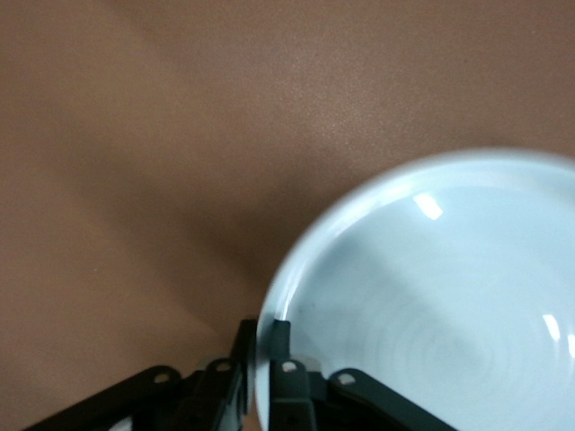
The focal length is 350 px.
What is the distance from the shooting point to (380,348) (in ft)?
0.48

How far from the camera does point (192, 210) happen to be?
157mm

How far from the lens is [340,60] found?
0.14 m

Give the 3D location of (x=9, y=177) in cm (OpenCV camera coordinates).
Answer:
(-13.0, -1.8, 16.0)

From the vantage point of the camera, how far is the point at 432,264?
139mm

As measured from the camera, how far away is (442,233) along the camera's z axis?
0.445 feet

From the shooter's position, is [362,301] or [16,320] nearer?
[362,301]

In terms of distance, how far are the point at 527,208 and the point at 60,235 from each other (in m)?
0.20

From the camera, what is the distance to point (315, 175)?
15.1cm

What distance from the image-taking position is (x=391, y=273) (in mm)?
141

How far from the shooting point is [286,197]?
15.4 centimetres

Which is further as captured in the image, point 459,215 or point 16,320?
point 16,320

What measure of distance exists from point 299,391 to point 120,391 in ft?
0.18

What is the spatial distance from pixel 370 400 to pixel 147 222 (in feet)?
0.39

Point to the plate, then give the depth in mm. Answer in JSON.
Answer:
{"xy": [431, 297], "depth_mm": 141}

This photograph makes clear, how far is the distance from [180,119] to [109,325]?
0.342ft

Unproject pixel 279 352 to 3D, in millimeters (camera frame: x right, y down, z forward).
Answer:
(-4, 51, 130)
